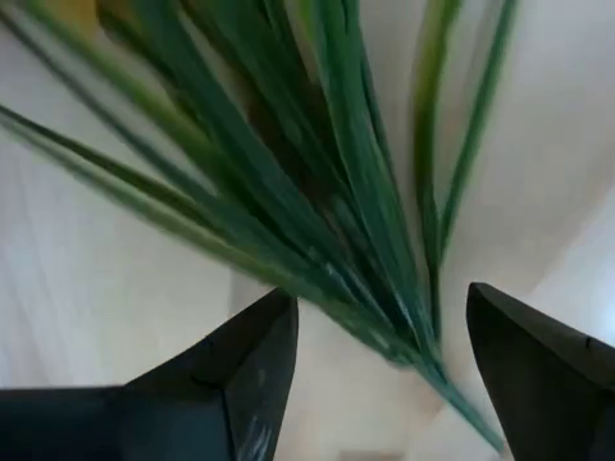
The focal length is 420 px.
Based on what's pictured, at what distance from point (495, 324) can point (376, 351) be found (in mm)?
53

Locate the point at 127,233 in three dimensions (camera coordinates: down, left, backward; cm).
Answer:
(0.1, 4.1, -9.9)

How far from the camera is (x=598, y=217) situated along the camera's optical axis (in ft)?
0.34

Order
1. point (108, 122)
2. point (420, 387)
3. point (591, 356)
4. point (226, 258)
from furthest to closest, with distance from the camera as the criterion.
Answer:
point (420, 387) → point (226, 258) → point (108, 122) → point (591, 356)

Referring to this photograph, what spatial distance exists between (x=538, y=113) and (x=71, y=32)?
0.298ft

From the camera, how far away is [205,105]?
3.02 inches

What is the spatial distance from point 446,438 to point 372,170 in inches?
6.01

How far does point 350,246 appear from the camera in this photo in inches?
3.77

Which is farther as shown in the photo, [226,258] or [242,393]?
[226,258]

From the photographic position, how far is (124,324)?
0.401 feet

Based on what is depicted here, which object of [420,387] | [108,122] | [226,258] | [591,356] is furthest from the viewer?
[420,387]

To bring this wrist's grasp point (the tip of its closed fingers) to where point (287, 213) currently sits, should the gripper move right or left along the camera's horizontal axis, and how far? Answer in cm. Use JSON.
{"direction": "left", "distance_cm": 2.5}

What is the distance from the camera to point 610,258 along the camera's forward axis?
11.4 cm

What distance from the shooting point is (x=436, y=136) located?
0.09 m

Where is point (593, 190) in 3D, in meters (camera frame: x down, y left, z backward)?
(-0.010, -0.073, -0.098)

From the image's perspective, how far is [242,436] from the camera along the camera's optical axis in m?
0.07

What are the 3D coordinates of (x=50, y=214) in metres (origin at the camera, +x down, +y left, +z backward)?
(-0.004, 0.057, -0.097)

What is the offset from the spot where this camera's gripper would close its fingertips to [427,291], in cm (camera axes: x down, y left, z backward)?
(-0.2, -1.3, -0.6)

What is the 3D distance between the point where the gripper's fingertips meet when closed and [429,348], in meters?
0.03

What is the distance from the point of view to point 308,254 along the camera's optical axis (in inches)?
3.76

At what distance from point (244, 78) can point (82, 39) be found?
2.7 centimetres

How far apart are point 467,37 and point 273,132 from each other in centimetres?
4.0

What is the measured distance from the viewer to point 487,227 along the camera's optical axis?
10.5 cm

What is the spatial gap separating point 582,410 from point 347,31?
7.1cm

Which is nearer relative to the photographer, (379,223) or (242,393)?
(242,393)

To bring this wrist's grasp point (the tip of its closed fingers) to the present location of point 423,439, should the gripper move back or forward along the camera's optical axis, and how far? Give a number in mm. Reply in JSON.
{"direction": "forward", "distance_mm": 73}

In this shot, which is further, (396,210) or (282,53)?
(396,210)
